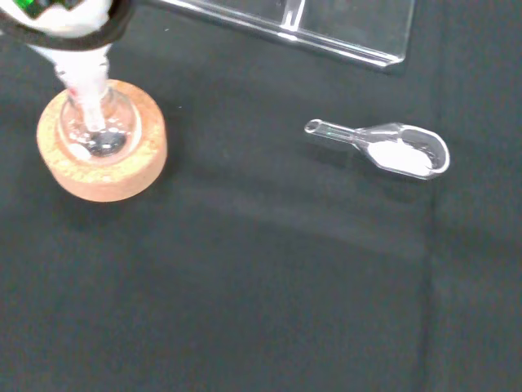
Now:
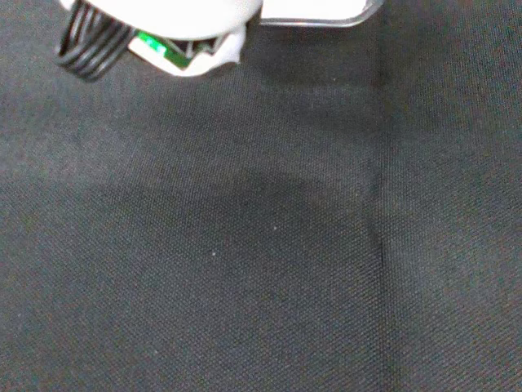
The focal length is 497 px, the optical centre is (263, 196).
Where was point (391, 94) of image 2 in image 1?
[435, 213]
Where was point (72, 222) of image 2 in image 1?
[311, 248]
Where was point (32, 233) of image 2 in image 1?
[296, 250]
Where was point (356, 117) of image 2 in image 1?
[421, 220]
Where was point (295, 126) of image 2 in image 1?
[397, 220]
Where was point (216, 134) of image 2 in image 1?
[365, 218]
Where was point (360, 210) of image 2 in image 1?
[421, 261]
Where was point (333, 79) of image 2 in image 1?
[413, 201]
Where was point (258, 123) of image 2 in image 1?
[382, 216]
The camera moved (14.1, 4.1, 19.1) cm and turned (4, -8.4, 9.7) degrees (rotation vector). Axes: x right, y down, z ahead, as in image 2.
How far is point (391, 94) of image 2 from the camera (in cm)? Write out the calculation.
Same point in image 1: (435, 213)
Lens distortion: small
With the camera's turn undone = (435, 213) rotated by (-4, 8.4, -9.7) degrees = (525, 212)
Parallax in x = 525 - 391 = 134 px
Pixels from centre = 525 - 263 = 262 px
Depth = (focal length * move right - pixels from centre * move ahead) / parallax = (497 * 14.1 - 262 * 19.1) / 134 = (7007.7 - 5004.2) / 134 = 2003.5 / 134 = 15.0 cm
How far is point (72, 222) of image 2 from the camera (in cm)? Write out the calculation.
Same point in image 1: (311, 248)
Lens distortion: small
With the camera's turn undone = (311, 248) rotated by (-4, 8.4, -9.7) degrees = (398, 270)
Parallax in x = 398 - 72 = 326 px
Pixels from centre = 398 - 263 = 135 px
Depth = (focal length * move right - pixels from centre * move ahead) / parallax = (497 * 14.1 - 135 * 19.1) / 326 = (7007.7 - 2578.5) / 326 = 4429.2 / 326 = 13.6 cm
